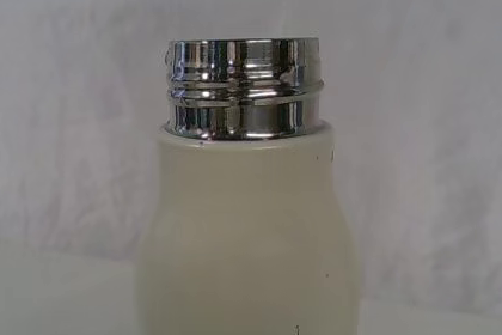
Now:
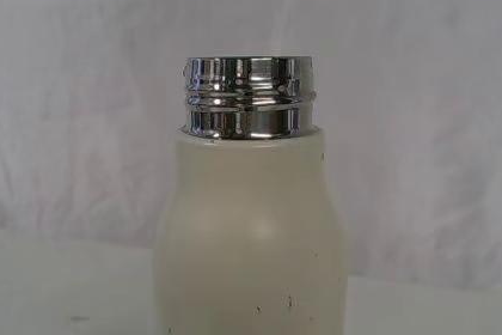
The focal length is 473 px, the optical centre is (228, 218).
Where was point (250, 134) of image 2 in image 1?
[246, 134]
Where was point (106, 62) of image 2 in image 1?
[98, 71]
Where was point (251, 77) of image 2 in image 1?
[246, 63]
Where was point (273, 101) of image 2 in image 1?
[273, 92]
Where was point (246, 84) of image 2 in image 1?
[241, 72]
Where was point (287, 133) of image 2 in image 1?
[290, 131]
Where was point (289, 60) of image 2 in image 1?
[292, 42]
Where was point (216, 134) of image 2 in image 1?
[206, 134]
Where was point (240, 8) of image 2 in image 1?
[236, 18]
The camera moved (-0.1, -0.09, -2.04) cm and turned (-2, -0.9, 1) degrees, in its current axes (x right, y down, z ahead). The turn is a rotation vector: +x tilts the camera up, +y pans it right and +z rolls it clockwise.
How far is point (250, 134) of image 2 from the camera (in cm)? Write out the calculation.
In image 1: (246, 134)
Lens distortion: small
Without the rotation = (246, 134) rotated by (2, 0.9, -1) degrees = (252, 116)
Shift in y = 116 - 134 = -18 px
Pixels from centre = 116 - 218 = -102 px
Depth = (focal length · move down - pixels from centre · move ahead) / shift = (473 · (-0.09) - (-102) · (-2.04)) / (-18) = (-42.57 - 208.08) / (-18) = -250.65 / (-18) = 13.9 cm
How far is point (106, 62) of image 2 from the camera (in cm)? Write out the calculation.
In image 1: (98, 71)
Lens distortion: small
Without the rotation = (98, 71) rotated by (2, 0.9, -1) degrees = (102, 56)
Shift in y = 56 - 62 = -6 px, too small to triangulate
Depth by eye ≈ 57.8 cm
